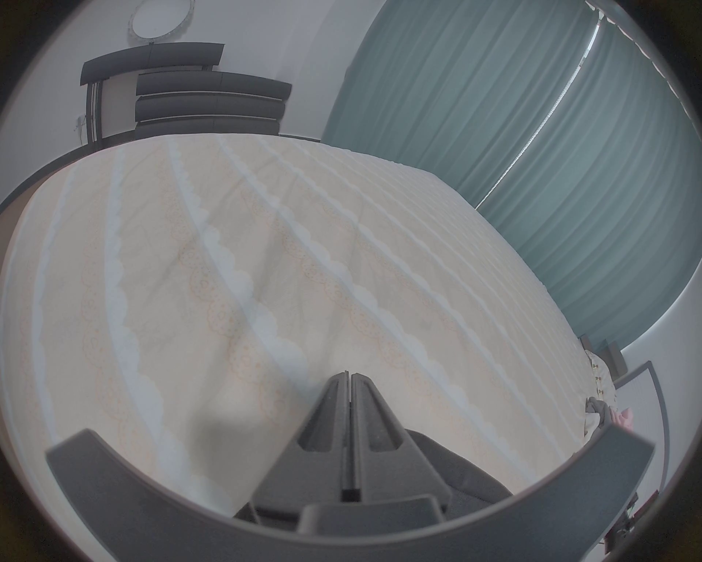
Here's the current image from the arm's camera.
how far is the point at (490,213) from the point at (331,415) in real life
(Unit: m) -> Looks like 1.474 metres.
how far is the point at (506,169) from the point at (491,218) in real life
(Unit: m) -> Looks like 0.346 metres.
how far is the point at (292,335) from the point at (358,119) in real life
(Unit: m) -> Looks like 2.040 metres.
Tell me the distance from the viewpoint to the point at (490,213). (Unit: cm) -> Around 106.4 centimetres.
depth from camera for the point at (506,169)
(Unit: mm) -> Its depth is about 880 millimetres.
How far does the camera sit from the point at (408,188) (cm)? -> Estimated at 44.4 centimetres.
